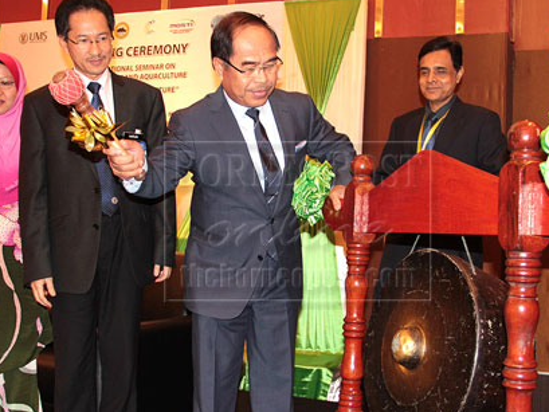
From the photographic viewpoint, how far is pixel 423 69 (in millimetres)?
3165

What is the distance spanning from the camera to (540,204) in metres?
1.48

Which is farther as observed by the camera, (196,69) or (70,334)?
(196,69)

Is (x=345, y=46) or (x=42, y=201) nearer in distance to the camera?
(x=42, y=201)

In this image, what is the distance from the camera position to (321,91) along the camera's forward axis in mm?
4753

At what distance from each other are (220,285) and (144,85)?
3.03 feet

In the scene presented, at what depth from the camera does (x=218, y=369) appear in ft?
7.34

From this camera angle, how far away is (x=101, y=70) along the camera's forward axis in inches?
102

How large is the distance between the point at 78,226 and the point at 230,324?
69cm

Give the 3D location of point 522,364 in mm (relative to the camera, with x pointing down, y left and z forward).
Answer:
(346, -543, 1492)

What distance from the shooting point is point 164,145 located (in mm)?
2179

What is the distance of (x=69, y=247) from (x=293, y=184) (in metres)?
0.85

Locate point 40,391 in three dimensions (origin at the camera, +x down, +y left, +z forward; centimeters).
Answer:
(85, 107, 320)

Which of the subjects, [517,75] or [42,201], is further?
[517,75]

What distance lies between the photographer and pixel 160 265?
2.64m

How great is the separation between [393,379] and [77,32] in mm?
1639

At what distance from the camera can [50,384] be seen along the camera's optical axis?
3144mm

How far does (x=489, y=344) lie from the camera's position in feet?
5.35

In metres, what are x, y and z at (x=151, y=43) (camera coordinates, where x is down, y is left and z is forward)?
(-1.22, 0.93, 5.32)

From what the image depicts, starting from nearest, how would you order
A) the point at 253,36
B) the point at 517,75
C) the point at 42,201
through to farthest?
the point at 253,36
the point at 42,201
the point at 517,75

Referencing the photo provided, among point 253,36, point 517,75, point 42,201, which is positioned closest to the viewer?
point 253,36

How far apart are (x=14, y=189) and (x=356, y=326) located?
61.8 inches

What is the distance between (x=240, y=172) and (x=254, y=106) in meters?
0.23
